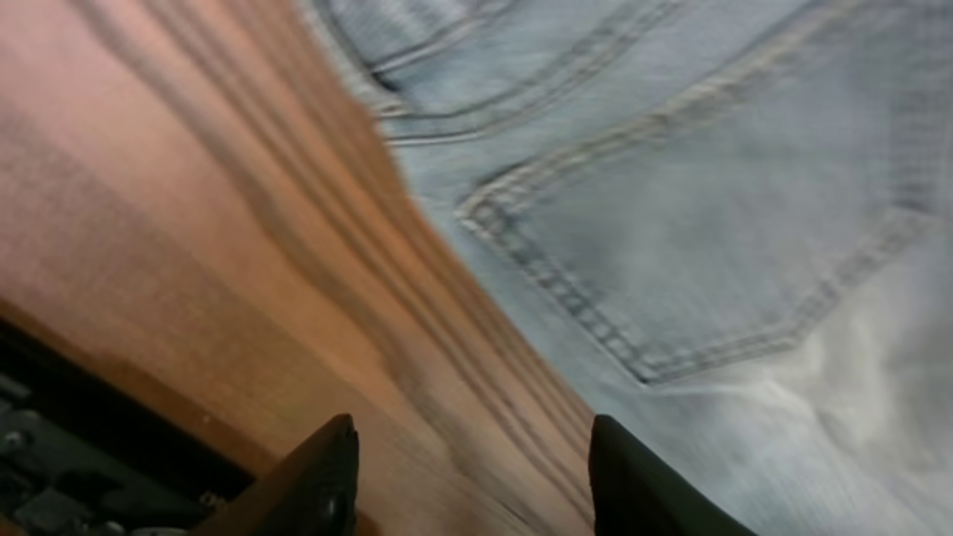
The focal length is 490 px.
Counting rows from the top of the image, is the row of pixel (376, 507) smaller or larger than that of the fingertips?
Larger

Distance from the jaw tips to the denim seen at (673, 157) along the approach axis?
Approx. 0.091 metres

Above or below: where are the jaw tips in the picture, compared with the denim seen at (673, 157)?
Below

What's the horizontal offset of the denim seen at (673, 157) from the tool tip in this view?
Right by 0.066 metres

